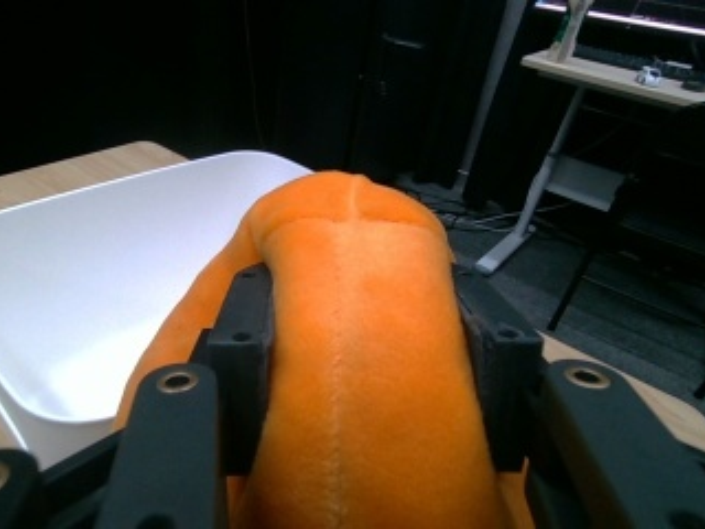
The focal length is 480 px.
<question>What's the distance to the spot at (316, 31) from the camera position? Report lengths in feet. A rough figure will do.</question>
<answer>5 feet.</answer>
<question>Need depth of the spot at (300, 162) from the camera. Report lengths in feet. A rough figure will do.</question>
<answer>I'd say 6 feet.</answer>
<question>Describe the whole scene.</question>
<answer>A black two-fingered gripper is grasping a fuzzy orange item with a visible seam, next to an open white container on a wooden table. Behind it, a dark room holds a desk with a light wooden top and metal legs, a dark chair, and cables on a grey carpeted floor.</answer>
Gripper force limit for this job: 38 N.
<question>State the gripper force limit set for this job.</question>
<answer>38 N</answer>
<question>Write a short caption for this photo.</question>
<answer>A black robotic gripper holds a soft orange plush item beside a white bin.</answer>
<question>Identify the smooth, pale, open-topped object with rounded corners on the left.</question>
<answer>It is a white plastic bin or tray.</answer>
<question>In this image, which is closer: the empty white bin seen at (69, 287) or the spot seen at (366, 331)?</question>
<answer>The spot seen at (366, 331) is closer to the camera.</answer>
